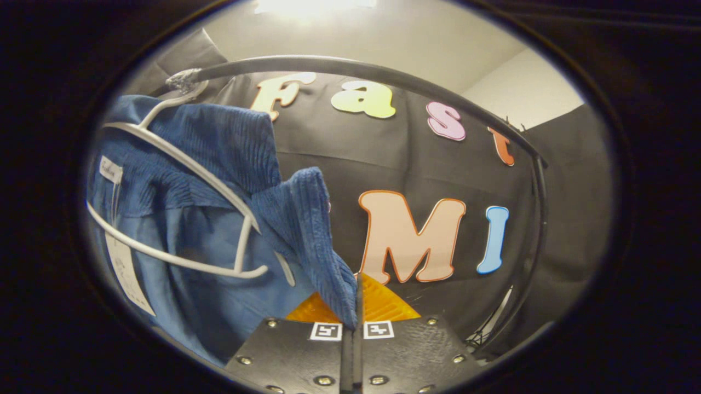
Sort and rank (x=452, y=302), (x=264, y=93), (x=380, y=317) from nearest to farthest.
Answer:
1. (x=380, y=317)
2. (x=452, y=302)
3. (x=264, y=93)

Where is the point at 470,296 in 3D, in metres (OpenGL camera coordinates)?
(0.419, -0.385, -0.424)

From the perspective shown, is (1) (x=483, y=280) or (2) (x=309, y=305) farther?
(1) (x=483, y=280)

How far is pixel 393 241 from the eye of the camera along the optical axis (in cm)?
43.7

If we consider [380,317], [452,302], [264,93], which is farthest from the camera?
[264,93]

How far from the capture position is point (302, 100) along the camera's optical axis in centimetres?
51.4

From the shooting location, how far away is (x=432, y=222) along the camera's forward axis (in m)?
0.456

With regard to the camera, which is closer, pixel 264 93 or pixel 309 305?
pixel 309 305

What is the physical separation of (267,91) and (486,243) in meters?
1.048

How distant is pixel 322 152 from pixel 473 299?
773mm

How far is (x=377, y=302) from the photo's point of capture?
0.313 ft

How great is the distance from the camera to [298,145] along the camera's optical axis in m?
0.473

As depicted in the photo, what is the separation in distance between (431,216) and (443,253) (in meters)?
0.134

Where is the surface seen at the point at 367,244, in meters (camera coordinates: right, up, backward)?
(0.038, -0.125, -0.430)

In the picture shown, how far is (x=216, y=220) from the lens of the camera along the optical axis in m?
0.147

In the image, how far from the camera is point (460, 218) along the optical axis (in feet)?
1.536

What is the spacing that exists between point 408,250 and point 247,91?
908 mm

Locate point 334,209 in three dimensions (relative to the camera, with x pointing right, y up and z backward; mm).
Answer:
(-45, -26, -445)

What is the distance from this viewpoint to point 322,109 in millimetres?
512

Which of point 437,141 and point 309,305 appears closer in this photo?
point 309,305

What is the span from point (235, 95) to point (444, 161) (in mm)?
895

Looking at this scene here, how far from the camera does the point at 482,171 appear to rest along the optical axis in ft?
1.737

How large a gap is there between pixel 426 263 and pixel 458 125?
2.055 feet
